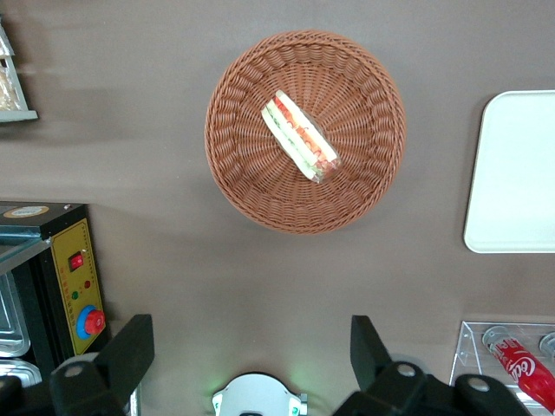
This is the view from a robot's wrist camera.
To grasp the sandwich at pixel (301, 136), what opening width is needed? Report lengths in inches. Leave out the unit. 2.1
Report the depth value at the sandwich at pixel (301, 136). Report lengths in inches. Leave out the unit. 17.8
